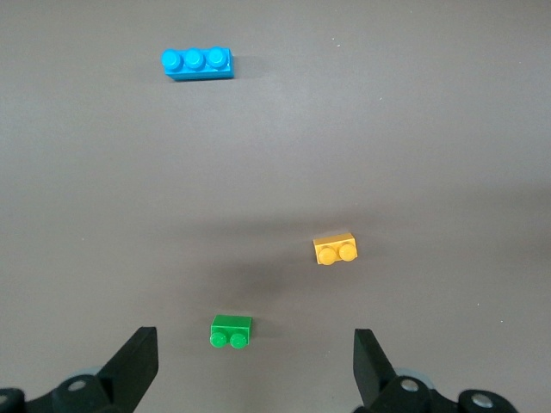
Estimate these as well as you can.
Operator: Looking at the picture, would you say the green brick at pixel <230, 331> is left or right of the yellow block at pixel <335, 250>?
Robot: left
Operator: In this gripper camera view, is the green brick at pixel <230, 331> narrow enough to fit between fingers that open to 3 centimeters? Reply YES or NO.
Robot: NO
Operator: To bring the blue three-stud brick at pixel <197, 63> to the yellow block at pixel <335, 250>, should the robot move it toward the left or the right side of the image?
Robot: right
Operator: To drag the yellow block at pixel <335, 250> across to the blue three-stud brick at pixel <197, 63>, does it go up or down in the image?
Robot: up
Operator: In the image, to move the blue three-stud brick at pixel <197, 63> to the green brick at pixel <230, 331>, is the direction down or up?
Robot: down
